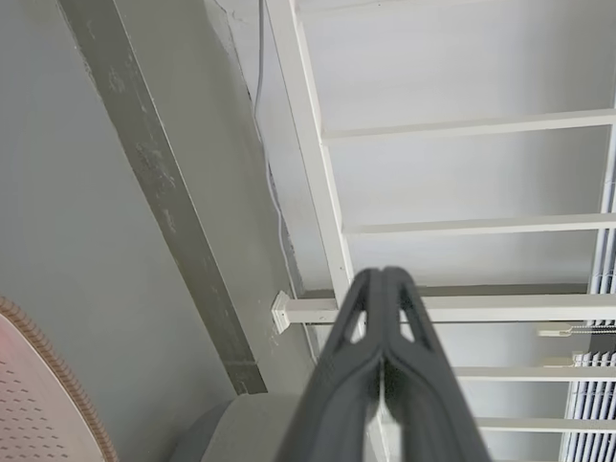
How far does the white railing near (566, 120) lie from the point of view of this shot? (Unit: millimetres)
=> 650 mm
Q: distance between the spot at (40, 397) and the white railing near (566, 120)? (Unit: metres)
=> 0.722 m
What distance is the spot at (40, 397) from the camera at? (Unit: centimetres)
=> 42.9 cm
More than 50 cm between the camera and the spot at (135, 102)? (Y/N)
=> Y
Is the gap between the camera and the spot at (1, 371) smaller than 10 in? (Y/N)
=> N
